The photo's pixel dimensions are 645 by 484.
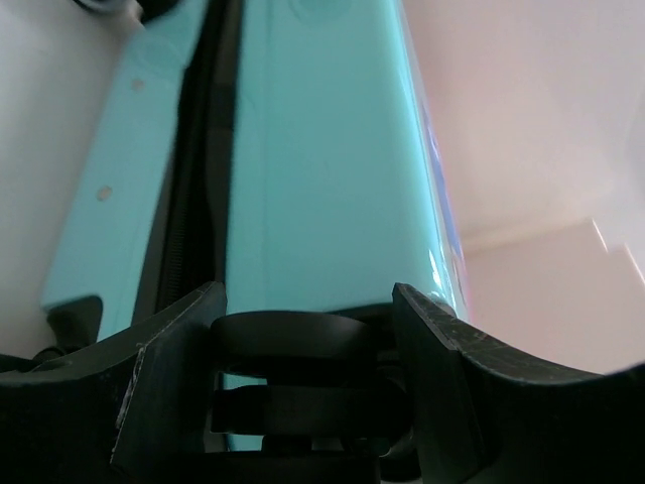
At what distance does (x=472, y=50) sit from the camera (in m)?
0.529

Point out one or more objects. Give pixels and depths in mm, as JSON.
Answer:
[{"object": "black wheel", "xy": [292, 338], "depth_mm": 107}, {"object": "teal shell", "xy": [323, 151], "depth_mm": 200}]

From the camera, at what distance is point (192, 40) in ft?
0.894

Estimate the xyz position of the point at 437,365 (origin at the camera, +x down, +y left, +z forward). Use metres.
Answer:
(0.027, -0.025, 0.089)

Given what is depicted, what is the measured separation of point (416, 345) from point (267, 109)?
0.541 ft

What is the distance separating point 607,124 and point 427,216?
684 millimetres

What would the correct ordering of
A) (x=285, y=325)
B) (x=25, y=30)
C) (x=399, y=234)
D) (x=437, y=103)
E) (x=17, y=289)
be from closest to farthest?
(x=285, y=325)
(x=399, y=234)
(x=17, y=289)
(x=25, y=30)
(x=437, y=103)

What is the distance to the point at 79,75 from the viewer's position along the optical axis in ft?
1.007

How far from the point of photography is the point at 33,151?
10.16 inches

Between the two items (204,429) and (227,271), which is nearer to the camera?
(204,429)

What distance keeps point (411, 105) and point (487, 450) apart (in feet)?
0.584

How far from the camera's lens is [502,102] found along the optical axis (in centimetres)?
61.2

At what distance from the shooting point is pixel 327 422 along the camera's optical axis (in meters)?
0.097

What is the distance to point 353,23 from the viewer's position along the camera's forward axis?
0.230 m

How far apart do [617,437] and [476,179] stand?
805 millimetres

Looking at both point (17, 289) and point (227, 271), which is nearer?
point (227, 271)

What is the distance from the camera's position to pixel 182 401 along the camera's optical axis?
0.101 meters

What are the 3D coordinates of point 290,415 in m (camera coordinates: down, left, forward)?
(0.041, 0.008, 0.097)
